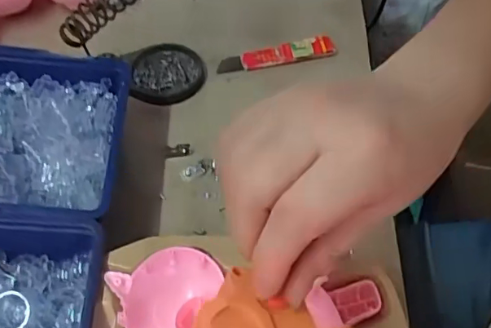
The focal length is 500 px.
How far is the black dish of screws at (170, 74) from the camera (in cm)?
44.9
